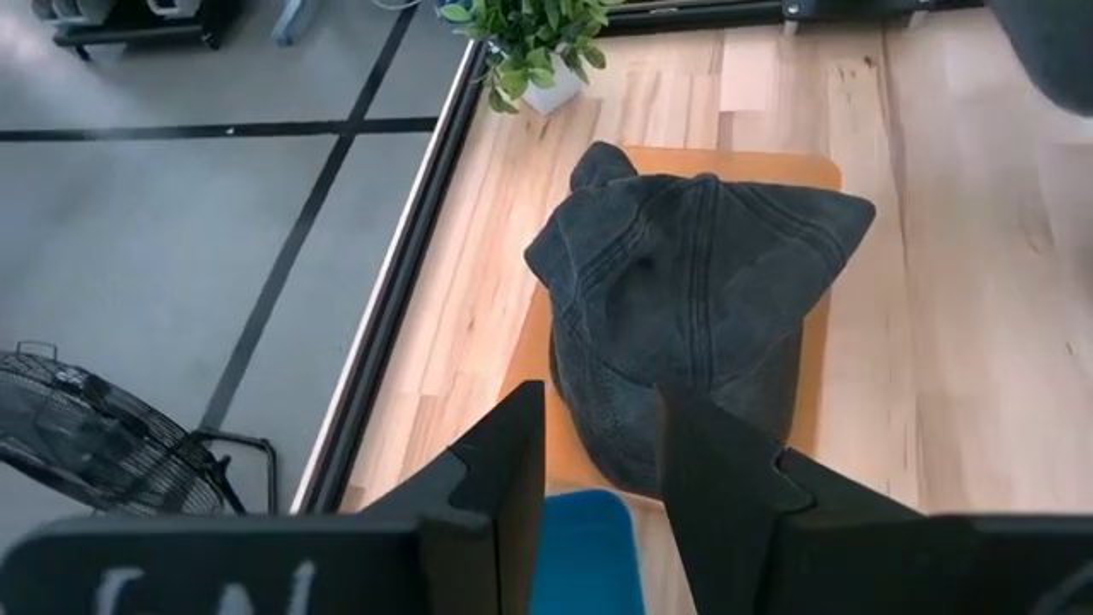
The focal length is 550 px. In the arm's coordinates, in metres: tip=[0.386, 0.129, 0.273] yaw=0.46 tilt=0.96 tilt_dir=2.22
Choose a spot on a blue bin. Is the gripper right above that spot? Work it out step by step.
Blue bin: pixel (586, 581)
Where the gripper would land: (685, 590)
Error right in the image: about -0.061 m
Error up in the image: about 0.007 m
Image right, in the arm's axes = (cos(yaw), sin(yaw)) = (cos(0.46), sin(0.46)) = (0.896, 0.444)
Image up, in the arm's axes = (-sin(yaw), cos(yaw)) = (-0.444, 0.896)
Move = error right * image right + error up * image up = -0.061 * (0.896, 0.444) + 0.007 * (-0.444, 0.896) = (-0.058, -0.021) m
New position = tip + move = (0.386, 0.129) + (-0.058, -0.021) = (0.328, 0.108) m
Length of the move = sqrt((-0.058)^2 + (-0.021)^2) = 0.062 m
Lined up (within 0.02 m)? 0.062 >= 0.02, so no
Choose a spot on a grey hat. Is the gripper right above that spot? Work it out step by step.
Grey hat: pixel (689, 265)
Where the gripper would land: (685, 590)
Error right in the image: about 0.029 m
Error up in the image: about 0.151 m
Image right, in the arm's axes = (cos(yaw), sin(yaw)) = (cos(0.46), sin(0.46)) = (0.896, 0.444)
Image up, in the arm's axes = (-sin(yaw), cos(yaw)) = (-0.444, 0.896)
Move = error right * image right + error up * image up = 0.029 * (0.896, 0.444) + 0.151 * (-0.444, 0.896) = (-0.041, 0.148) m
New position = tip + move = (0.386, 0.129) + (-0.041, 0.148) = (0.345, 0.277) m
Length of the move = sqrt((-0.041)^2 + 0.148^2) = 0.154 m
Lined up (within 0.02 m)? 0.154 >= 0.02, so no
